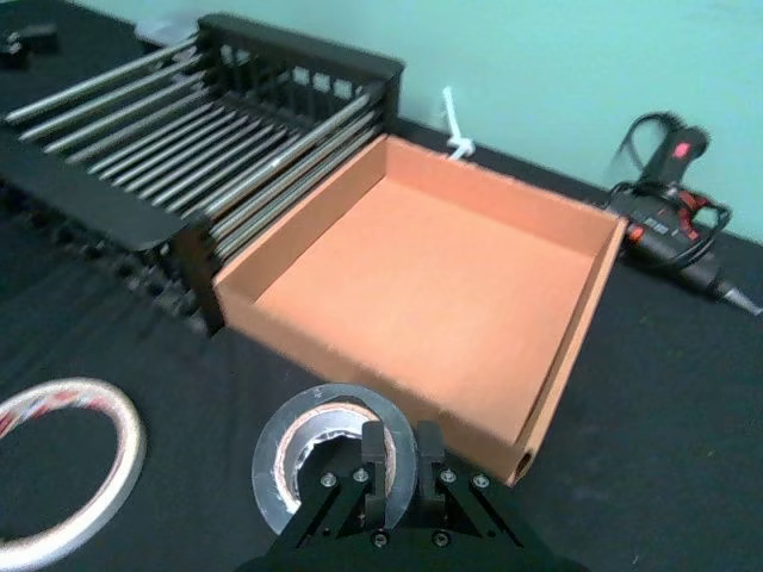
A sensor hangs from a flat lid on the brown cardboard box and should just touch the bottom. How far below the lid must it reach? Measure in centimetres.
4
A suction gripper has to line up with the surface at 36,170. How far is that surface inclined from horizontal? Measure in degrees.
1
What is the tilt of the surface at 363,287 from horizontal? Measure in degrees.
1
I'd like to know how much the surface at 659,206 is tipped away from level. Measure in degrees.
23
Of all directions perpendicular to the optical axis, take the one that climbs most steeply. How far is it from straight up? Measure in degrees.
47
